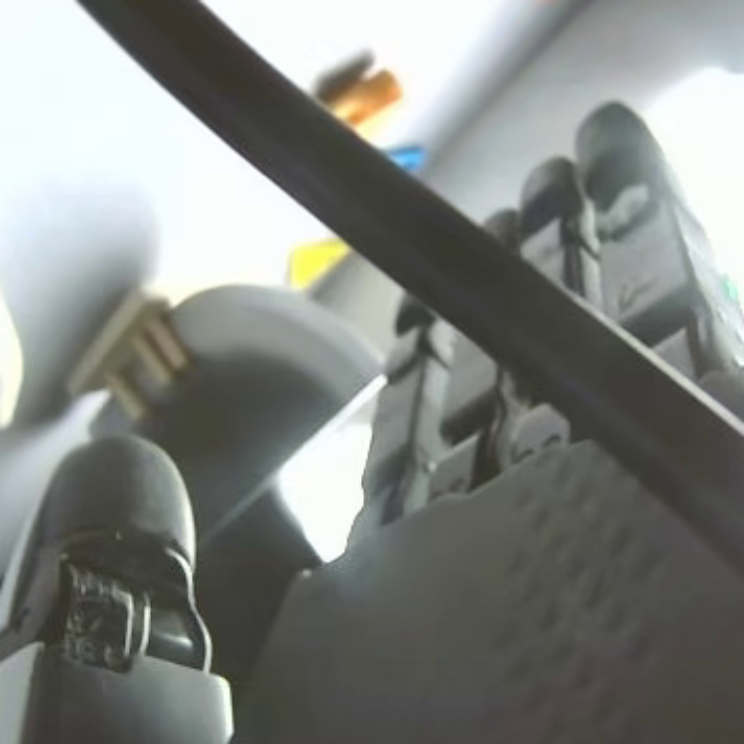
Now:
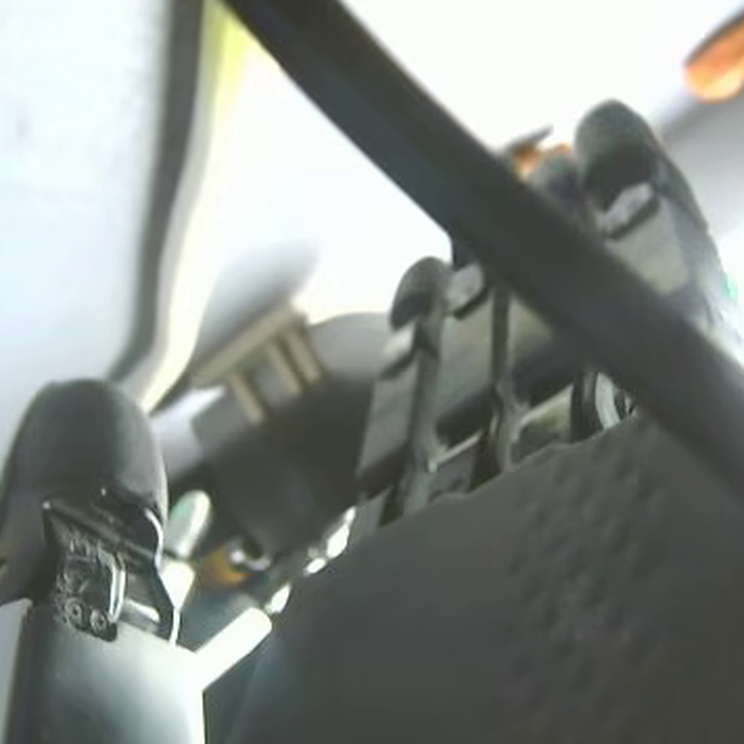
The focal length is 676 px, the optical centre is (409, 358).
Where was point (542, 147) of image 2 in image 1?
[368, 77]
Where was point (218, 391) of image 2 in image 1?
[104, 394]
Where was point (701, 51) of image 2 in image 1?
out of view
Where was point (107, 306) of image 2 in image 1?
out of view
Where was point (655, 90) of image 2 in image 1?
out of view
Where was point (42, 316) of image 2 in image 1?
out of view
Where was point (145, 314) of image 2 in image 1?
out of view
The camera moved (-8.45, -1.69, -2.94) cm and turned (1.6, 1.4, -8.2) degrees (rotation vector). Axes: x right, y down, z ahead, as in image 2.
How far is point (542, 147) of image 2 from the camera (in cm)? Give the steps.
In image 1: (368, 77)
Lens distortion: small
Corrected for the turn = (368, 77) rotated by (-1.6, -1.4, 8.2) degrees = (391, 94)
Parallax in x = 391 - 542 = -151 px
Pixels from centre = 391 - 409 = -18 px
Depth = (focal length × move right - pixels from centre × move ahead) / parallax = (676 × (-8.45) - (-18) × (-2.94)) / (-151) = (-5712.2 - 52.92) / (-151) = -5765.12 / (-151) = 38.2 cm
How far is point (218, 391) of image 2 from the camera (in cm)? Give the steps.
In image 1: (104, 394)
Lens distortion: small
Corrected for the turn = (104, 394) rotated by (-1.6, -1.4, 8.2) degrees = (80, 368)
Parallax in x = 80 - 218 = -138 px
Pixels from centre = 80 - 409 = -329 px
Depth = (focal length × move right - pixels from centre × move ahead) / parallax = (676 × (-8.45) - (-329) × (-2.94)) / (-138) = (-5712.2 - 967.26) / (-138) = -6679.46 / (-138) = 48.4 cm
